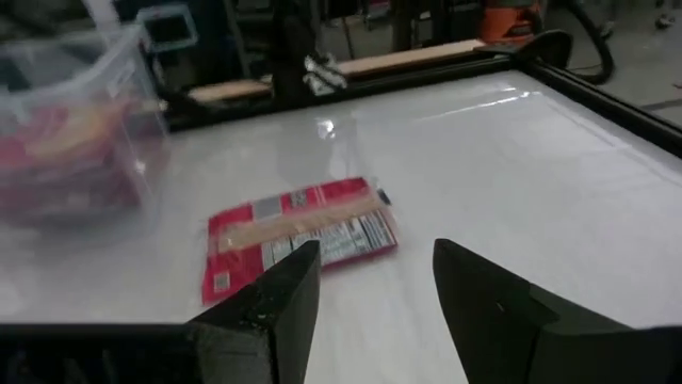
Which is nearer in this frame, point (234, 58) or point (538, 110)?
point (538, 110)

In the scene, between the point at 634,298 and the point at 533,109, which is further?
the point at 533,109

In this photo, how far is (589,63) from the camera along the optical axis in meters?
2.476

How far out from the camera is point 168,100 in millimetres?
487

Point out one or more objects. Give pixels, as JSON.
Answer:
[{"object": "clear tub", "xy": [74, 127]}, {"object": "back-up packet", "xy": [298, 235]}]

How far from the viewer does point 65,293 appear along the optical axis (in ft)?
0.942

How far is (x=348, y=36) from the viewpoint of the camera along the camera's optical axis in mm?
3467

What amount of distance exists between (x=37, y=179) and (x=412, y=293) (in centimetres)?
31.2

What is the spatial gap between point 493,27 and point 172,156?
284.7cm

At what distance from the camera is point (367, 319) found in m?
0.239

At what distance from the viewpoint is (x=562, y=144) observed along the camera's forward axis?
14.65 inches

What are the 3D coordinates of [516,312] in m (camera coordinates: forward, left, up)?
(0.063, -0.032, -0.022)

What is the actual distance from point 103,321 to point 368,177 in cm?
26.2

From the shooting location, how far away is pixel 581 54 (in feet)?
8.530

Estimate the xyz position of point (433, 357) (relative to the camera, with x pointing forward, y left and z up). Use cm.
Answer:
(21.3, -5.6, -10.2)

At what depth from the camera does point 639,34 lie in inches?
111.13

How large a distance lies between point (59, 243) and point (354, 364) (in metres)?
0.314

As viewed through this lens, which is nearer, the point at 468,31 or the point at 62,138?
the point at 62,138
